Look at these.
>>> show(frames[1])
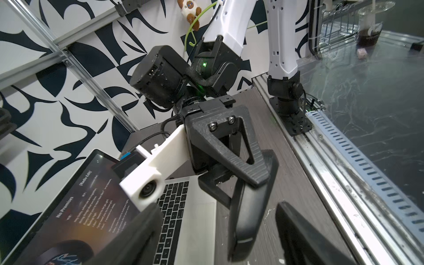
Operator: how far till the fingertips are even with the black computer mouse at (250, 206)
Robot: 0.8 cm
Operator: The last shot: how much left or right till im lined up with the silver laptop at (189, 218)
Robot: left 6.6 cm
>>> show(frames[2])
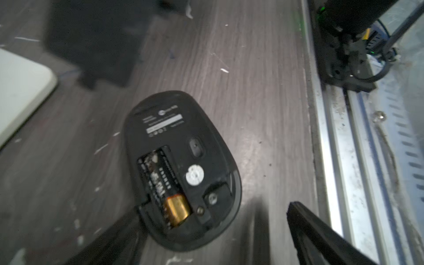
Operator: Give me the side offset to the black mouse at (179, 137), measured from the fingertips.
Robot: left 2.3 cm
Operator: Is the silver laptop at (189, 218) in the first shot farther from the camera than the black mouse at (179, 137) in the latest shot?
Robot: yes
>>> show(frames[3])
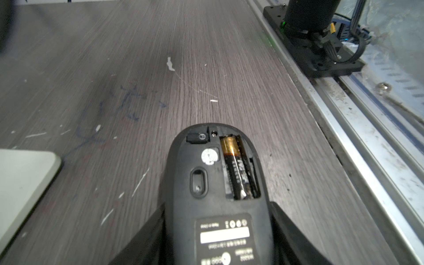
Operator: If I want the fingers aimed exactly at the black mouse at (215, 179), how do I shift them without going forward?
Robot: left 0.0 cm / up 2.8 cm
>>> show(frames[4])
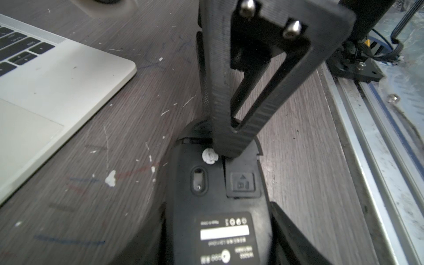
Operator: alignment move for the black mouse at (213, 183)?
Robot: left 0.1 cm / up 2.8 cm
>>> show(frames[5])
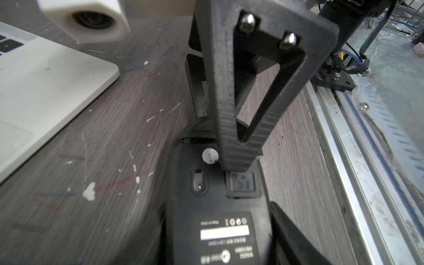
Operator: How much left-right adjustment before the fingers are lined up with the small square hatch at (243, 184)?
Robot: right 1.4 cm
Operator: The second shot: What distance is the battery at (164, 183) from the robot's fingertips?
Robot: 3.7 cm
